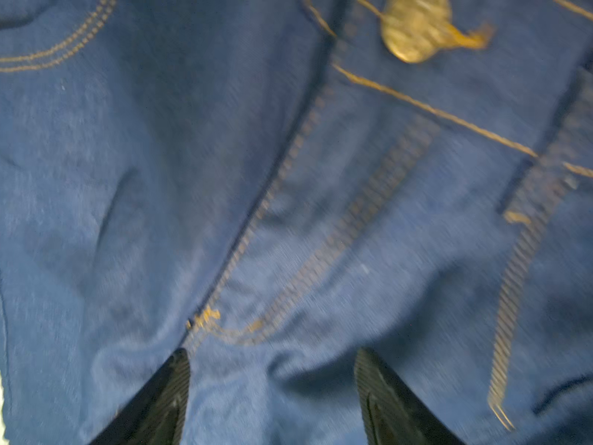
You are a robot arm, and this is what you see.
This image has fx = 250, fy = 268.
<question>Would it be false to say the fly stitching is to the left of the brass button at (415, 27) from the camera's view?</question>
<answer>no</answer>
<question>If the arm must stay on the far side of the brass button at (415, 27) from the fly stitching, which side of the brass button at (415, 27) should it be on, right or left?</question>
<answer>right</answer>
<question>Does the brass button at (415, 27) fail to be farther from the lens than the fly stitching?</question>
<answer>yes</answer>
<question>If objects in the photo were listed from top to bottom, which of the fly stitching or the brass button at (415, 27) would come earlier?</question>
<answer>the brass button</answer>
<question>If you swept your eyes up from the bottom edge of the picture, which of the brass button at (415, 27) or the fly stitching would you come to first?</question>
<answer>the fly stitching</answer>
